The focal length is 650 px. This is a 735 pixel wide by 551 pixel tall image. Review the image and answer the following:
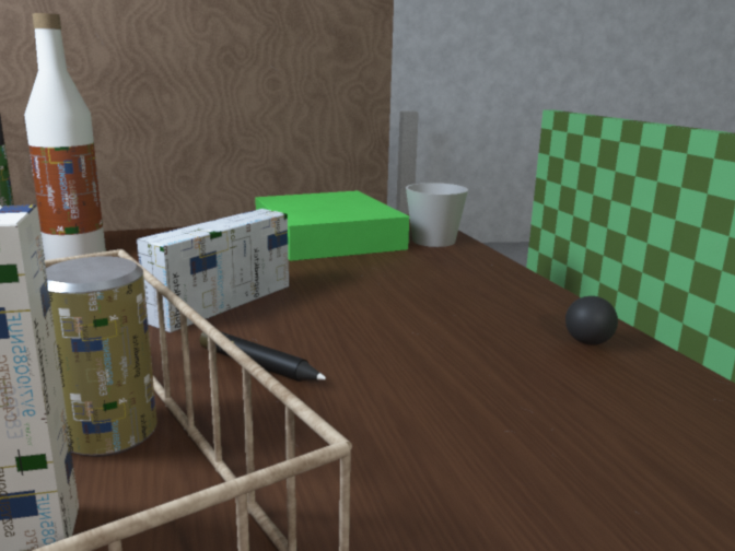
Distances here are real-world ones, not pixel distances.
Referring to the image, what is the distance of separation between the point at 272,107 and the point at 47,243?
0.56 meters

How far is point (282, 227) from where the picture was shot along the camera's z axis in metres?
0.73

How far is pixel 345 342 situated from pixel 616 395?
0.773 ft

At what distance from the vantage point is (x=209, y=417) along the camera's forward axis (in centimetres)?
47.7

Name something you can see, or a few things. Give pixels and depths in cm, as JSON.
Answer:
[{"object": "box", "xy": [217, 264], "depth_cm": 65.4}, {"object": "ball", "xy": [591, 320], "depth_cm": 59.7}]

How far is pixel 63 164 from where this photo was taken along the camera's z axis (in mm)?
775

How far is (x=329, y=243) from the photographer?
0.87 meters

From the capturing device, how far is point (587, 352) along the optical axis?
60.6cm

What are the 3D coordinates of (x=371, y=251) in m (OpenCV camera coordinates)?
(0.005, -0.032, 0.894)

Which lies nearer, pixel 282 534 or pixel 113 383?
pixel 282 534

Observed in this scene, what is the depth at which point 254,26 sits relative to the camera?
3.882 ft

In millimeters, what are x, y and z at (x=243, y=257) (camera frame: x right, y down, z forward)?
(-132, -19, 683)

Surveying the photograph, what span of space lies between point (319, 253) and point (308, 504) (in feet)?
1.66

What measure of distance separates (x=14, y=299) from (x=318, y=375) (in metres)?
0.27

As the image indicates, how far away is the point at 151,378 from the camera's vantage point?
0.44m

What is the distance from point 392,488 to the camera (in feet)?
1.33
